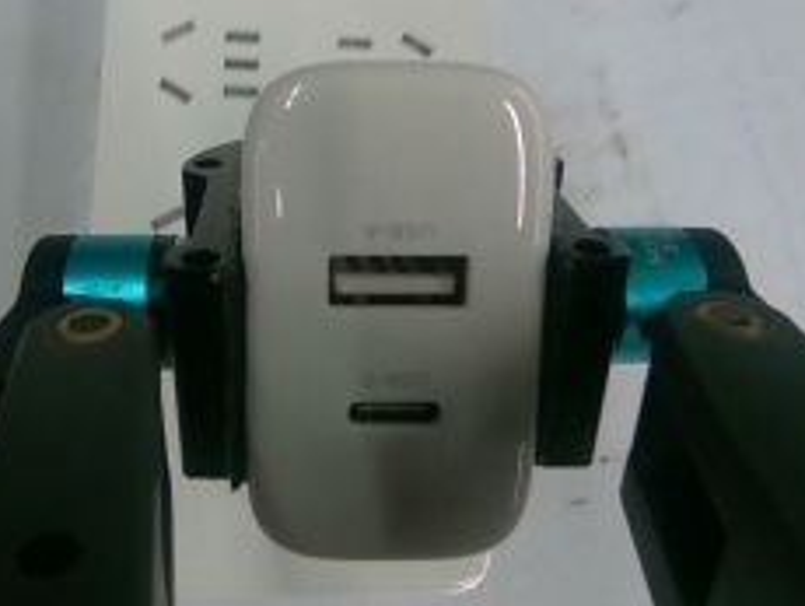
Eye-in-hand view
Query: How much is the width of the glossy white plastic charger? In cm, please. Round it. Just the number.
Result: 3
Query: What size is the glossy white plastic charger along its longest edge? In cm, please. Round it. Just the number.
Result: 6
